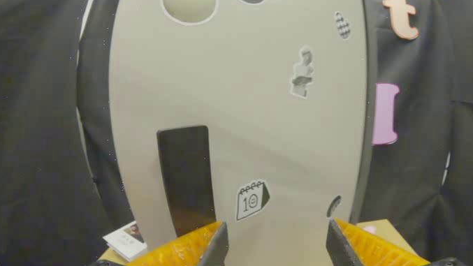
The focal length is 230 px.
Where along the depth axis is point x=97, y=42, counting from the camera? About 90.2 cm
Which is more close to camera, the small white card @ x=126, y=241 or point x=422, y=230? The small white card @ x=126, y=241
How far off is point x=413, y=200 from whoever took this picture? About 86.7 cm
How far is the small white card @ x=126, y=241 from point x=389, y=29? About 140.2 cm
Depth of point x=389, y=29 from the viewer? About 75.9 cm
Has point x=390, y=227 got more than 60 cm of space between it and the camera? Write 1 for yes and 0 for no. 1
Estimate the distance between the camera and point x=446, y=162. About 79.8 cm
